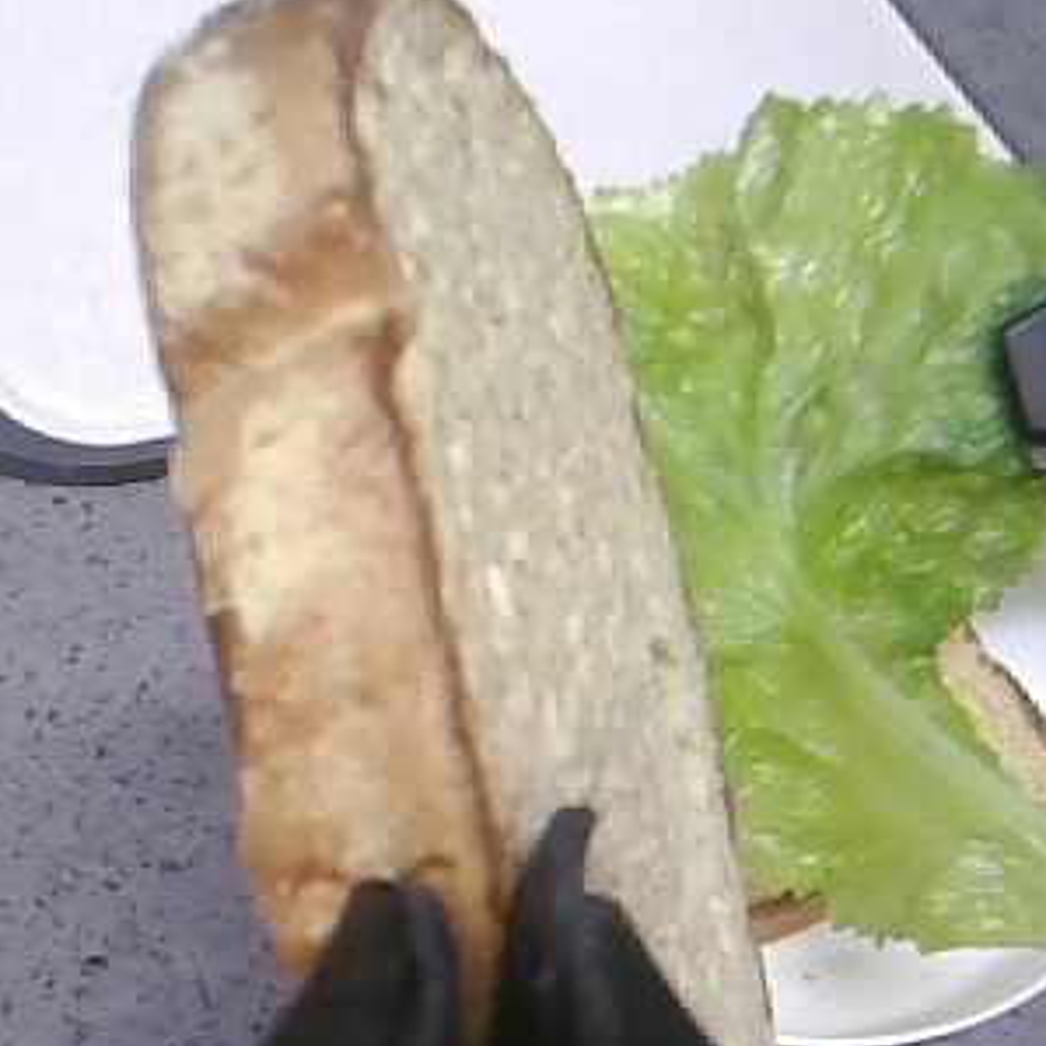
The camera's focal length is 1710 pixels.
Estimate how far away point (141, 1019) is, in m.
0.312
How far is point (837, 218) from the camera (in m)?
0.332
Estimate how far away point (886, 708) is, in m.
0.322
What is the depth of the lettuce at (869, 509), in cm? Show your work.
True size ≈ 16.0 cm
Edges: (831, 104), (910, 940)
Apparent size = √((910 − 831)² + (940 − 104)²) = 840 px
Distance from the camera = focal length × true size ÷ apparent size = 1710 × 16.0 ÷ 840 = 32.6 cm
